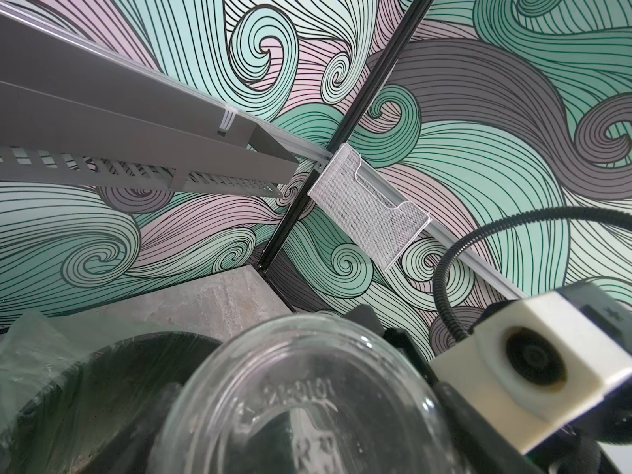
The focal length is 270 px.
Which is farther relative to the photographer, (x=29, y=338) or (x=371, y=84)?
(x=371, y=84)

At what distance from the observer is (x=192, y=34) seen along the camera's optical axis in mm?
332

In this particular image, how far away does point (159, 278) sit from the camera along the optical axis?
0.57 metres

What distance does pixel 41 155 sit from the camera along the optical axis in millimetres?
176

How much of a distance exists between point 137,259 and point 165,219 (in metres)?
0.09

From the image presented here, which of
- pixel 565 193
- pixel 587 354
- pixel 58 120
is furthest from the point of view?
pixel 565 193

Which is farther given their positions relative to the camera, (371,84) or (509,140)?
(371,84)

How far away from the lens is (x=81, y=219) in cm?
37.8

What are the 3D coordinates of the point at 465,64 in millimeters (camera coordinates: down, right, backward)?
(-353, 323, -605)

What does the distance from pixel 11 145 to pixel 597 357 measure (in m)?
0.30

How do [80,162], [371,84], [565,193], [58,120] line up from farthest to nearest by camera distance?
[371,84], [565,193], [80,162], [58,120]

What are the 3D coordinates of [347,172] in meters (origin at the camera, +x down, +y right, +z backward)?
(-0.145, 0.073, -0.647)

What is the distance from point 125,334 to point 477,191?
0.68m

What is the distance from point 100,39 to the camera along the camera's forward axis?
27.3cm

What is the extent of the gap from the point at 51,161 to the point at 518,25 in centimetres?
78.3

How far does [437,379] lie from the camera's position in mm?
132

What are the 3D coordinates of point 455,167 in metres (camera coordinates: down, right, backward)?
(-0.149, 0.318, -0.631)

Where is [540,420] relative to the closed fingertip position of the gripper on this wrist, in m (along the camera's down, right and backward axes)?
(0.007, 0.082, 0.000)

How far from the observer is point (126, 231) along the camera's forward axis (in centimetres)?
44.6

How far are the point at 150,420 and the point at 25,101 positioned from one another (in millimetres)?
192

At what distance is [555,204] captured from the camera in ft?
1.83

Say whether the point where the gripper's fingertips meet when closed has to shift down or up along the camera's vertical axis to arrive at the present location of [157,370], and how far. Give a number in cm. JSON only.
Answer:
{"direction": "down", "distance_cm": 7.0}

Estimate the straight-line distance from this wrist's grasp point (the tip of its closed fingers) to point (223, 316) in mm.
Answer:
570

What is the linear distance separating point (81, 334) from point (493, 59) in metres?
0.79

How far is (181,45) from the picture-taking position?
0.33 metres

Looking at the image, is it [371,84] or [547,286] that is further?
[371,84]

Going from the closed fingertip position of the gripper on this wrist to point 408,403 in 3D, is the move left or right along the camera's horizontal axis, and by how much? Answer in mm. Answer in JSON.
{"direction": "right", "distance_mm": 31}
